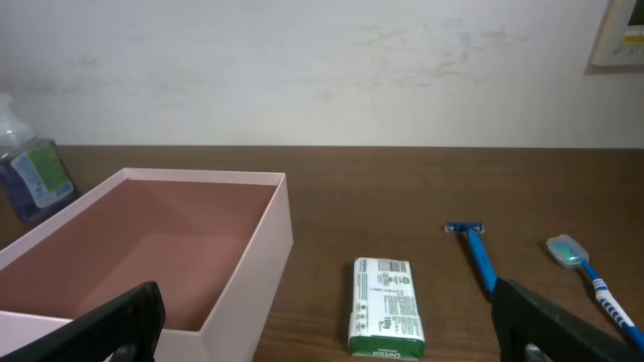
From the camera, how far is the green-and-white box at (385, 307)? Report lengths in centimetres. 26.4cm
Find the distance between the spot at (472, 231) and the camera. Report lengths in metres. 0.368m
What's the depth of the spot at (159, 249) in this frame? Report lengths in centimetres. 38.7cm
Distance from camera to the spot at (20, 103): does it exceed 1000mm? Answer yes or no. no
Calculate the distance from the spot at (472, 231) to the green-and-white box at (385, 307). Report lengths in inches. 6.5in
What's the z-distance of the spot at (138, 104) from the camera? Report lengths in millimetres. 645mm
